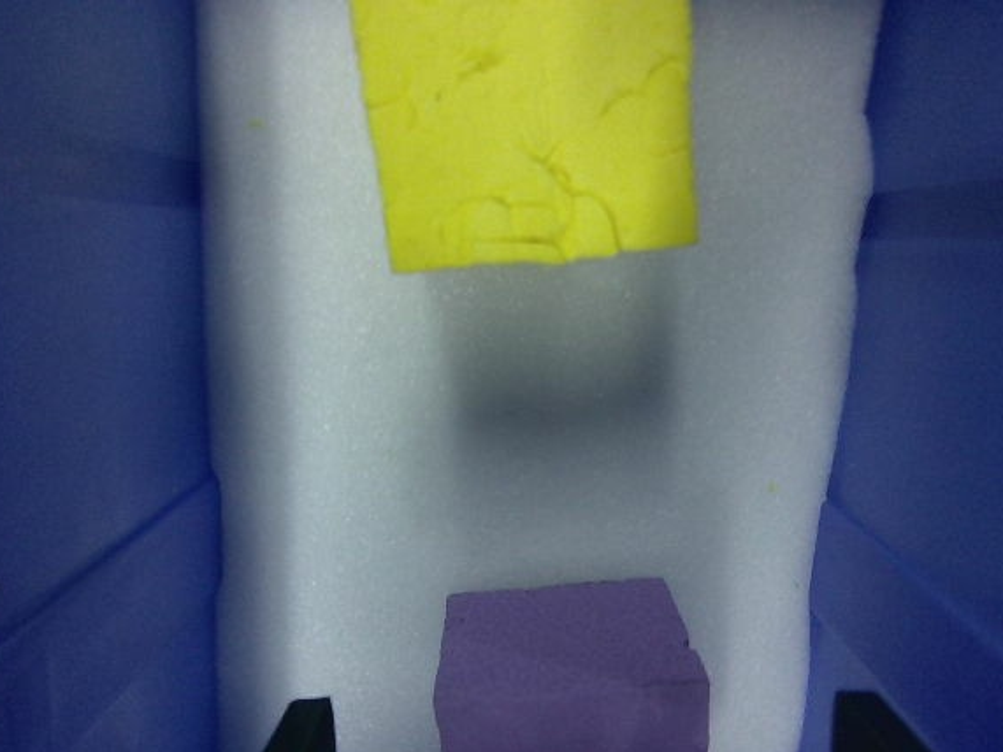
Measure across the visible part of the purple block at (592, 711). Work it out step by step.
Actual span ~ 6.2 cm
Opposite edges: (436, 713), (708, 710)
Apparent span = sqrt((708 - 436)**2 + (713 - 710)**2) = 272 px
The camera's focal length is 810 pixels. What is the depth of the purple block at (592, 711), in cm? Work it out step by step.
Distance from the camera = focal length * actual span / apparent span = 810 * 6.2 / 272 = 18.5 cm
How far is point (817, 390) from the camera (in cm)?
21.8
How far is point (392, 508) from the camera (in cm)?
22.6
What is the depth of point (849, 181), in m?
0.207
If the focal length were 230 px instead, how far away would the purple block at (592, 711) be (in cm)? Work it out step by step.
Distance from the camera = focal length * actual span / apparent span = 230 * 6.2 / 272 = 5.2 cm
